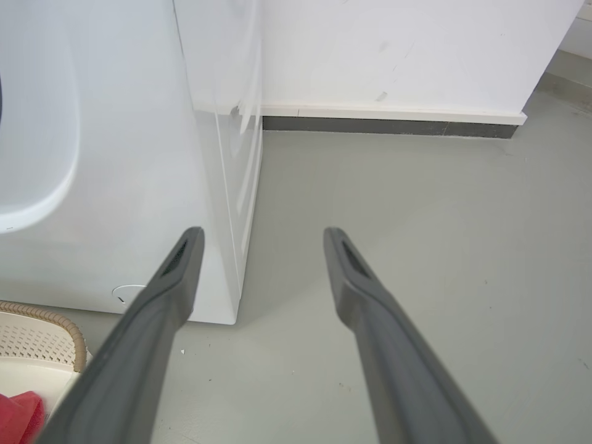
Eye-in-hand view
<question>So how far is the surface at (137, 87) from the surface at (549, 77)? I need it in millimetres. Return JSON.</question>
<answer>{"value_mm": 1310}</answer>
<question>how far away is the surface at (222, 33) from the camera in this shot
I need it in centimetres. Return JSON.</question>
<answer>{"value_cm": 25.8}</answer>
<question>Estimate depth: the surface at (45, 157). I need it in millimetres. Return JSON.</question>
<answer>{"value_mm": 239}</answer>
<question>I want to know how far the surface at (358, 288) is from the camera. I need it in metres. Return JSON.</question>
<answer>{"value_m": 0.086}</answer>
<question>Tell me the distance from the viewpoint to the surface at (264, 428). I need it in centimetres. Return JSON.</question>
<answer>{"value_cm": 40.5}</answer>
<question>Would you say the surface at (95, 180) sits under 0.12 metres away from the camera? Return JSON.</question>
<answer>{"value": false}</answer>
